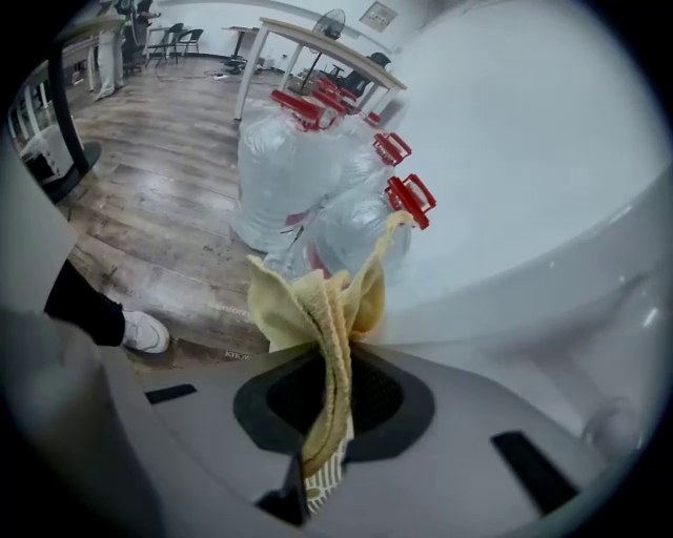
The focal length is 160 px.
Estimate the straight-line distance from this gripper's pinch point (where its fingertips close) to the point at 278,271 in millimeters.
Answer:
516

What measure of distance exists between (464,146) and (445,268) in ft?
1.27

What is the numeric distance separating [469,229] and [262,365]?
0.43m

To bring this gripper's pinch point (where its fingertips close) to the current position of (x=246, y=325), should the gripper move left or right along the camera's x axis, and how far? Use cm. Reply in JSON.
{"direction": "left", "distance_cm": 29.2}

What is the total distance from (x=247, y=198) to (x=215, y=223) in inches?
10.54

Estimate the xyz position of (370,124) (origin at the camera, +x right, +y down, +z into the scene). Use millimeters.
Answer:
(144, -656, 575)

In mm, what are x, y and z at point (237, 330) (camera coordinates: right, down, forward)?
(-322, 197, 438)

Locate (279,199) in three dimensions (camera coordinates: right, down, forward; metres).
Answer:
(-0.153, -0.178, 0.377)

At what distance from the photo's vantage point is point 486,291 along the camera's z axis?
0.793ft

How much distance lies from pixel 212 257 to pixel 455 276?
720 millimetres

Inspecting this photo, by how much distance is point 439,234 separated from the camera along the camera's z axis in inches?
14.54

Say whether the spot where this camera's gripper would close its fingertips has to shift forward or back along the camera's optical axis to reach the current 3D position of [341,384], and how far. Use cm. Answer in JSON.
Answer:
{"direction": "back", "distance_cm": 2.3}

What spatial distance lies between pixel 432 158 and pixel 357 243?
437 mm

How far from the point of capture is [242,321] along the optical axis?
0.46 m

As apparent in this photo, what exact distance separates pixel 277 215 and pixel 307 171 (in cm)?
15.7

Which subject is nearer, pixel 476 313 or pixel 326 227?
pixel 476 313

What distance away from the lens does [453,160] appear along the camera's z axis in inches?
14.29

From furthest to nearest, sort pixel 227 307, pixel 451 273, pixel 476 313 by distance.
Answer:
1. pixel 227 307
2. pixel 451 273
3. pixel 476 313

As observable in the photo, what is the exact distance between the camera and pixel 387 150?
363 millimetres

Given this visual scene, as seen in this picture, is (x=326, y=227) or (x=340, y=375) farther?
(x=326, y=227)

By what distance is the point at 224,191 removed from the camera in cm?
57.8

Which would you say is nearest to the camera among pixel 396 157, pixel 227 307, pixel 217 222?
pixel 396 157

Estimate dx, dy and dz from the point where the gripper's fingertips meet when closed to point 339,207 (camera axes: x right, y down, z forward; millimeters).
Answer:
(7, -191, 240)

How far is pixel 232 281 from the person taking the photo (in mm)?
486

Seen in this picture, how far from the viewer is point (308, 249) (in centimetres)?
44.9

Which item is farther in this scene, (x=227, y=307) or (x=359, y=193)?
(x=227, y=307)

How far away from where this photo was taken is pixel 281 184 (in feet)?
1.12
